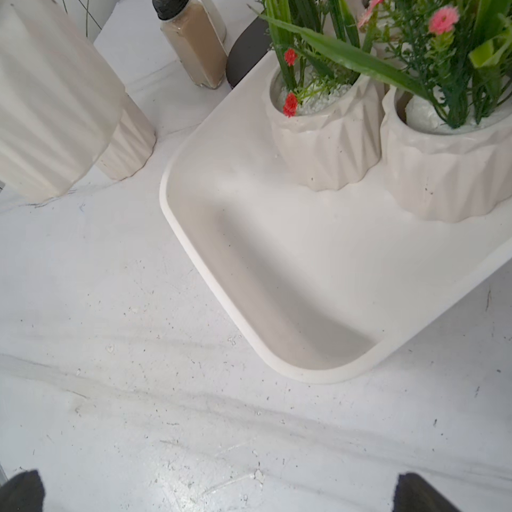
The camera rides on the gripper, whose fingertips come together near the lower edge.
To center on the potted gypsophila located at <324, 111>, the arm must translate right.
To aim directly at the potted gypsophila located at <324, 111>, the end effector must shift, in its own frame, up.
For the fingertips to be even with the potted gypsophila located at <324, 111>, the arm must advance 223 millimetres.
